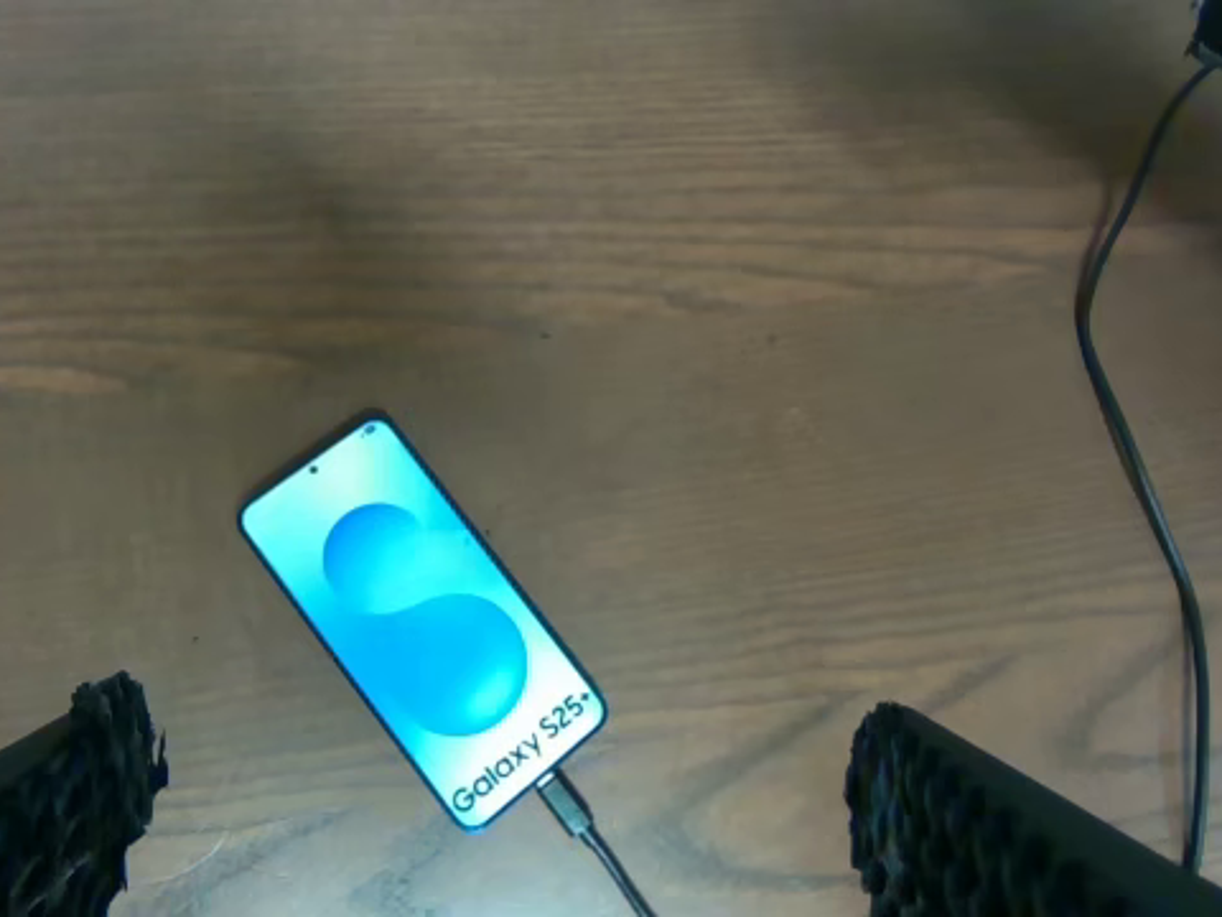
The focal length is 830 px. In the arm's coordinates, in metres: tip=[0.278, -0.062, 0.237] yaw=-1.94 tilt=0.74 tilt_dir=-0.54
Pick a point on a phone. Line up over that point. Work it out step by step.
Phone: at (477, 689)
Where the gripper would land: (408, 704)
Offset right in the picture ≈ 0.027 m
Offset up in the picture ≈ 0.006 m
Picture right, in the arm's axes = (cos(yaw), sin(yaw)) = (cos(-1.94), sin(-1.94)) = (-0.361, -0.933)
Picture up, in the arm's axes = (-sin(yaw), cos(yaw)) = (0.933, -0.361)
Move = offset right * picture right + offset up * picture up = 0.027 * (-0.361, -0.933) + 0.006 * (0.933, -0.361) = (-0.004, -0.027) m
New position = tip + move = (0.278, -0.062) + (-0.004, -0.027) = (0.274, -0.089) m
Length of the move = sqrt((-0.004)^2 + (-0.027)^2) = 0.027 m
Lined up before moving (within 0.02 m)? 0.027 >= 0.02, so no
